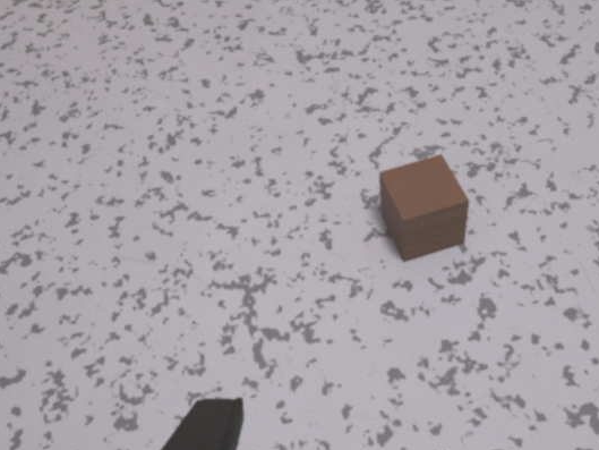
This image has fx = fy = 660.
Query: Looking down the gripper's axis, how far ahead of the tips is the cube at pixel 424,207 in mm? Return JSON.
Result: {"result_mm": 131}
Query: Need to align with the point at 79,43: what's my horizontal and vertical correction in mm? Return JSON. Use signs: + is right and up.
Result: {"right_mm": -165, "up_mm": 36}
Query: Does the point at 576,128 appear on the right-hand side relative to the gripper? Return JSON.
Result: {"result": true}
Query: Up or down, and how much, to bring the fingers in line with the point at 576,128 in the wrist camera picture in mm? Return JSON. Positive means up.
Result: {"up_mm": 7}
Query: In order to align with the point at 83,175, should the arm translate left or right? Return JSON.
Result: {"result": "left"}
